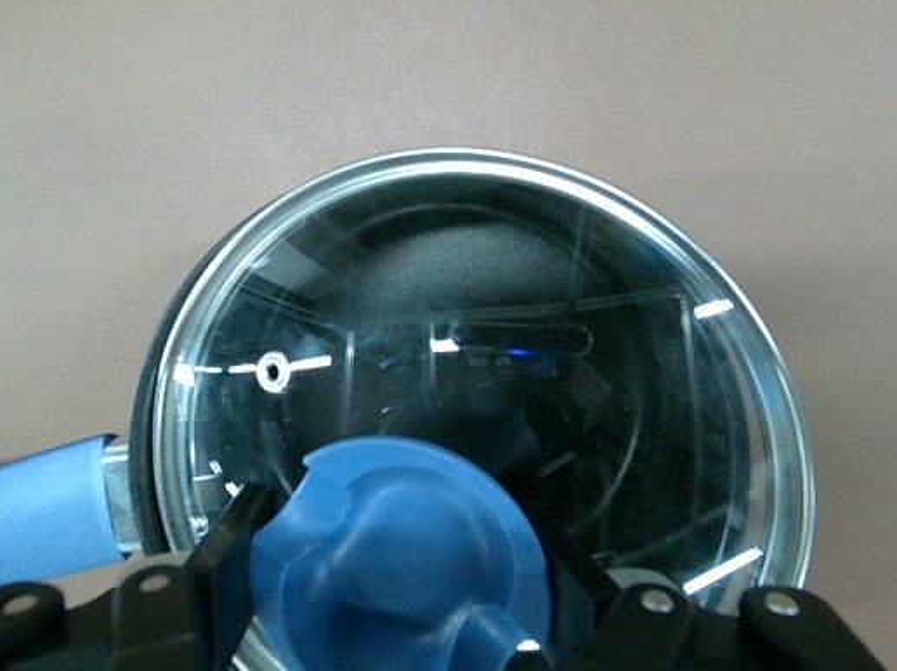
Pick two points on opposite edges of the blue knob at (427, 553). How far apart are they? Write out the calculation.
Real size: about 5.5 cm
Opposite edges: (250, 553), (543, 553)
Size in pixels = 543 - 250 = 293 px
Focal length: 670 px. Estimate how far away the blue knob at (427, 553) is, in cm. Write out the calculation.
Depth = focal length * real size / size in pixels = 670 * 5.5 / 293 = 12.6 cm
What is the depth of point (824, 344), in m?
0.26
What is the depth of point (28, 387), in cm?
27.6
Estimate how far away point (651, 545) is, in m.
0.17
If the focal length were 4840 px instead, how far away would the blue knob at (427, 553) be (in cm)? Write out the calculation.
Depth = focal length * real size / size in pixels = 4840 * 5.5 / 293 = 90.9 cm
